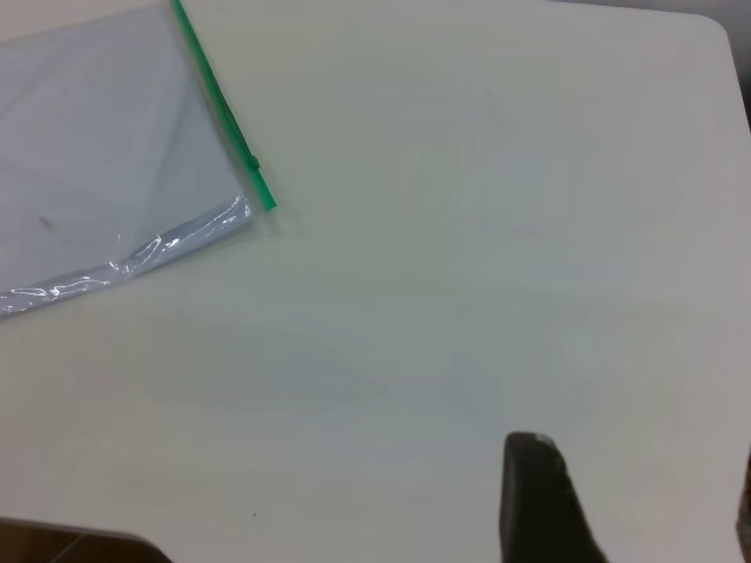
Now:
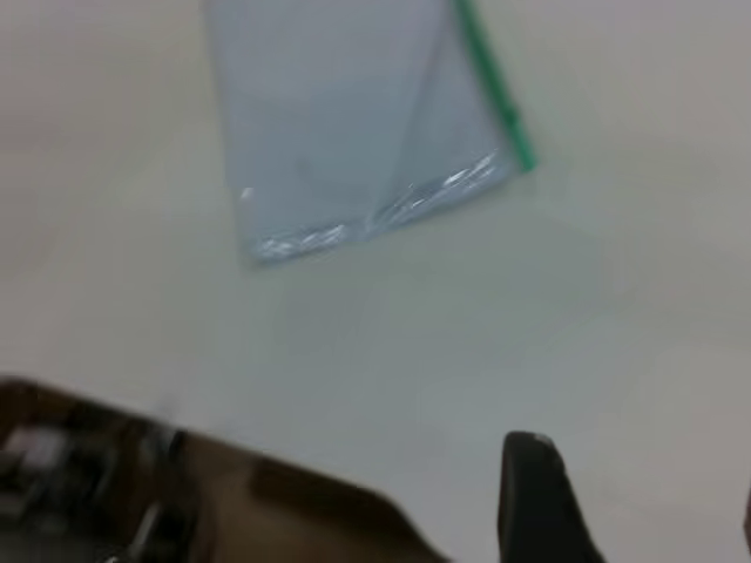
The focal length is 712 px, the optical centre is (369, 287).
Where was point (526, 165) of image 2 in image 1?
[267, 206]
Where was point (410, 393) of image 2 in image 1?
[168, 425]
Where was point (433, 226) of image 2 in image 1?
[184, 268]
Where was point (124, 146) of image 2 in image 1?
out of view
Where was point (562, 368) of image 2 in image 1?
[312, 380]
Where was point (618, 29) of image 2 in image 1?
[335, 99]
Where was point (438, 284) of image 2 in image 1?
[191, 319]
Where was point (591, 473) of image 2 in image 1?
[345, 469]
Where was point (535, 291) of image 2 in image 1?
[283, 315]
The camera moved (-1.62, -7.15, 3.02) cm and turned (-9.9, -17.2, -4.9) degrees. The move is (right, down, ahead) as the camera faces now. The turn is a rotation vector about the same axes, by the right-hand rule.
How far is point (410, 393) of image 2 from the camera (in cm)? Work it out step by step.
Match in image 1: (168, 425)
Lens distortion: small
With the camera's turn undone = (168, 425) rotated by (9.9, 17.2, 4.9) degrees = (383, 289)
Disparity in y = 289 - 393 = -104 px
Pixels from centre = 289 - 287 = 2 px
Depth = (focal length × move down - pixels from centre × move ahead) / disparity = (712 × (-7.15) - 2 × 3.02) / (-104) = (-5090.8 - 6.04) / (-104) = -5096.84 / (-104) = 49.0 cm
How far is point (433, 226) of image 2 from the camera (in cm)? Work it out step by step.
Match in image 1: (184, 268)
Lens distortion: small
With the camera's turn undone = (184, 268) rotated by (9.9, 17.2, 4.9) degrees = (408, 138)
Disparity in y = 138 - 226 = -88 px
Pixels from centre = 138 - 287 = -149 px
Depth = (focal length × move down - pixels from centre × move ahead) / disparity = (712 × (-7.15) - (-149) × 3.02) / (-88) = (-5090.8 - (-449.98)) / (-88) = -4640.82 / (-88) = 52.7 cm
